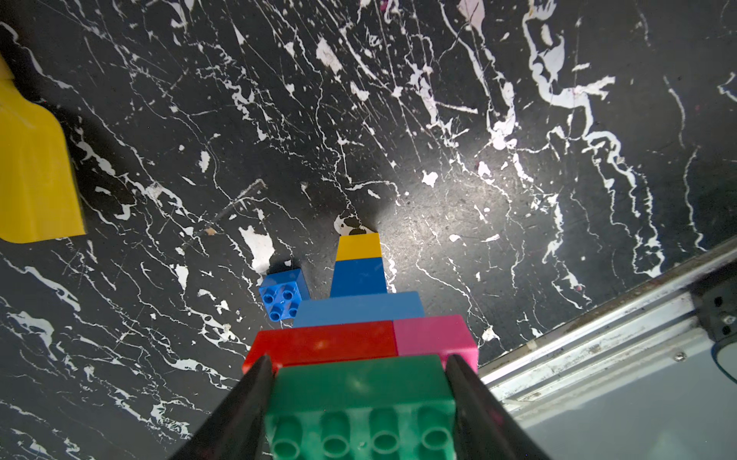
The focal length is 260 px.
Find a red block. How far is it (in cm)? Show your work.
Position in the image: (359, 340)
Edges: (248, 353), (395, 341)
Size in the image = √((395 - 248)² + (353 - 341)²) = 147 px
Real size ≈ 5.9 cm
Distance = focal length · real size / size in the image = 260 · 5.9 / 147 = 10.4 cm
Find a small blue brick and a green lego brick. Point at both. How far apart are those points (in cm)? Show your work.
Small blue brick: pixel (377, 307), depth ≈ 12.5 cm
Green lego brick: pixel (369, 409), depth ≈ 7.9 cm
Gap across the image ≈ 1.7 cm
Depth gap = 12.5 - 7.9 = 4.6 cm
Distance = √(gap across the image² + depth gap²) = √(1.7² + 4.6²) = 4.9 cm
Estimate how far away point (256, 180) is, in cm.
19.1
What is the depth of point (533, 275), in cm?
21.8
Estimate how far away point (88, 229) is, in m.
0.21
